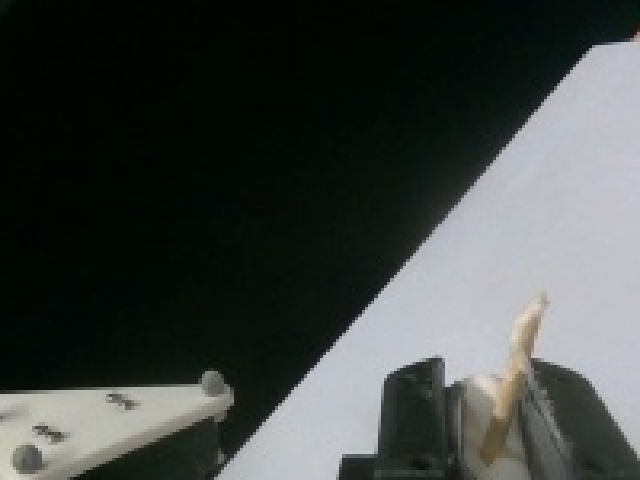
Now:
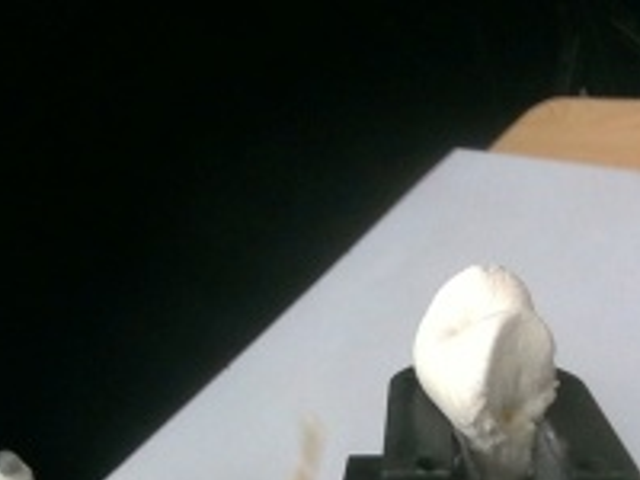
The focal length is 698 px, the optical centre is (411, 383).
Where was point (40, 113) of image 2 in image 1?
[179, 91]
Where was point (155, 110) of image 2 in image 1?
[282, 71]
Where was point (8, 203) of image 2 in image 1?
[160, 181]
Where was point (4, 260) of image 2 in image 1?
[162, 236]
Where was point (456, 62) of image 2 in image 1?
out of view
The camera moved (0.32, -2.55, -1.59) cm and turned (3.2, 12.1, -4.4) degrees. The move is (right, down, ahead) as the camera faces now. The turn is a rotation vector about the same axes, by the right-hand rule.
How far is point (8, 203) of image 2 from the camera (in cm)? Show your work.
Same point in image 1: (160, 181)
Lens distortion: small
Corrected for the turn = (160, 181) rotated by (-3.2, -12.1, 4.4) degrees = (0, 178)
Disparity in y = 178 - 203 = -25 px
Pixels from centre = 178 - 383 = -205 px
Depth = (focal length * move down - pixels from centre * move ahead) / disparity = (698 * (-2.55) - (-205) * (-1.59)) / (-25) = (-1779.9 - 325.95) / (-25) = -2105.85 / (-25) = 84.2 cm
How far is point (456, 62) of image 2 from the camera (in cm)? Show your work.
Same point in image 1: out of view, so can't triangulate
Estimated depth ~ 108.6 cm
